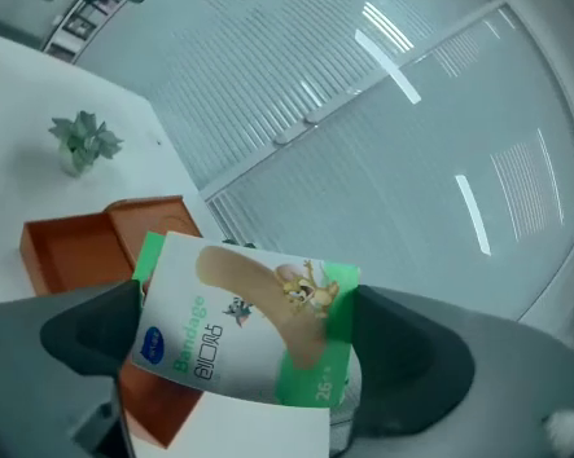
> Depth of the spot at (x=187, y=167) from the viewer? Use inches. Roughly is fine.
about 20in
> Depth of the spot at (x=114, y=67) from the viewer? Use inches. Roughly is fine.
about 16in
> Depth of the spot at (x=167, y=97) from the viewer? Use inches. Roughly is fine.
about 18in
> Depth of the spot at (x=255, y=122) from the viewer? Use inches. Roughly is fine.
about 19in
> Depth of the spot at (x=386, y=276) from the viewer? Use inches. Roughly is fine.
about 22in
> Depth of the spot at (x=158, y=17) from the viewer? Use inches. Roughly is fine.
about 14in
